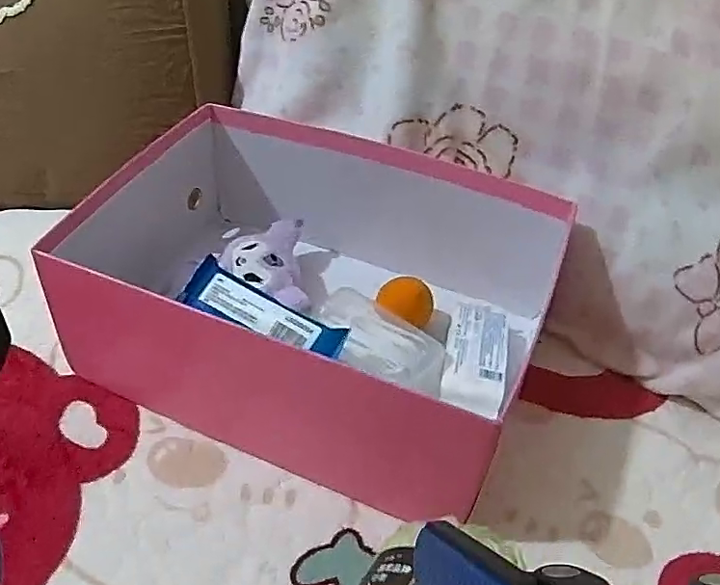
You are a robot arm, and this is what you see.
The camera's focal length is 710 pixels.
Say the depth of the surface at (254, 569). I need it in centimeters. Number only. 37.2
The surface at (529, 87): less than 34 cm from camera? No
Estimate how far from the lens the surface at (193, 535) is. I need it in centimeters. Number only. 38.7
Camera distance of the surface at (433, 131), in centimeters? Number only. 51.4
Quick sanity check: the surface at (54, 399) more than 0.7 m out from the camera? No
